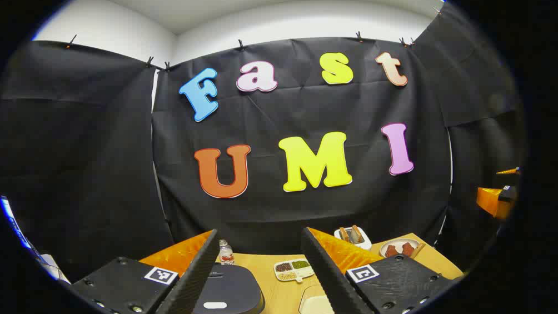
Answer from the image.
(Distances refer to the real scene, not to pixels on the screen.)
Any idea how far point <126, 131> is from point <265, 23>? ~1.359 m
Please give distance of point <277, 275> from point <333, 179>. ~0.527 m
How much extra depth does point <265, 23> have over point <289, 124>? ~0.202 m
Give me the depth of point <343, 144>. ~0.811 m
